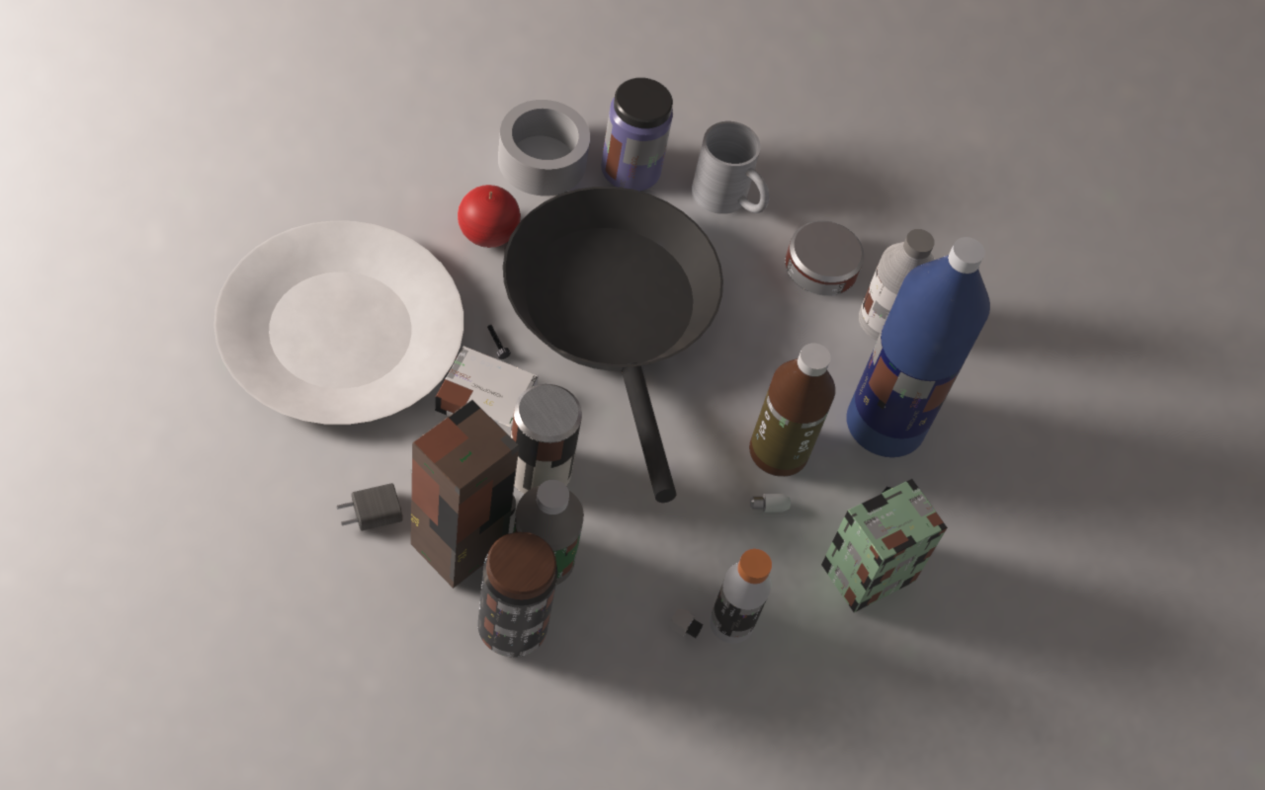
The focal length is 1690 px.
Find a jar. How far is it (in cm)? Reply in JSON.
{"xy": [636, 133], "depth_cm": 185.4}
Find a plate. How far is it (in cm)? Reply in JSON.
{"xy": [338, 322], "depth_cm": 179.9}
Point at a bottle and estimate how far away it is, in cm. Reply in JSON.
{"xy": [552, 521], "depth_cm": 158.1}
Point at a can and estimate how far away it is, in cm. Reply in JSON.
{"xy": [824, 258], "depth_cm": 188.3}
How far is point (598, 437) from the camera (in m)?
1.767
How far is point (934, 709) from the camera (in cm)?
165.0
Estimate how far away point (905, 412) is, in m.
1.718
